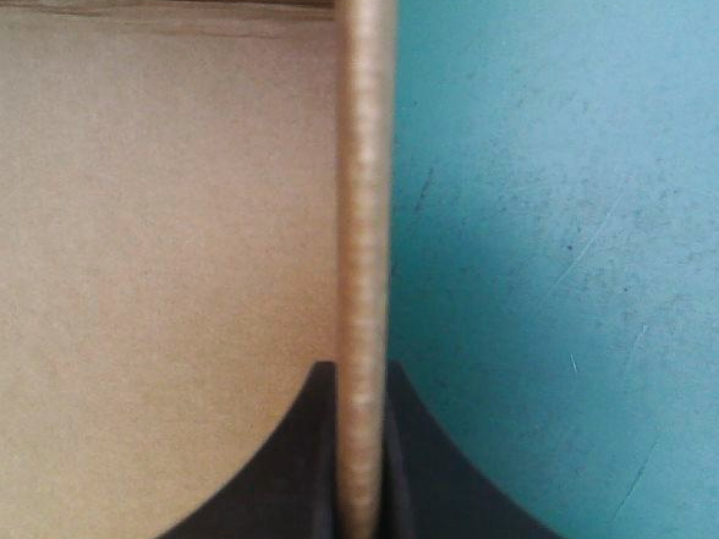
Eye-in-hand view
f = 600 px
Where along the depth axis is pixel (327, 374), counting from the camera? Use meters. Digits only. 0.111
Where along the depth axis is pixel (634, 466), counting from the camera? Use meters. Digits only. 0.284
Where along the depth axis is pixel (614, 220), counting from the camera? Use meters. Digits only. 0.293
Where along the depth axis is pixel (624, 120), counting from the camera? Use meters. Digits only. 0.295
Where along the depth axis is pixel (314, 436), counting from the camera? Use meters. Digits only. 0.090
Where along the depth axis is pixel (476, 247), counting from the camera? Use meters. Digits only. 0.313
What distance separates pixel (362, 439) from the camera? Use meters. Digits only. 0.087
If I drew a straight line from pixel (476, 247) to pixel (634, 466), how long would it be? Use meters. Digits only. 0.124
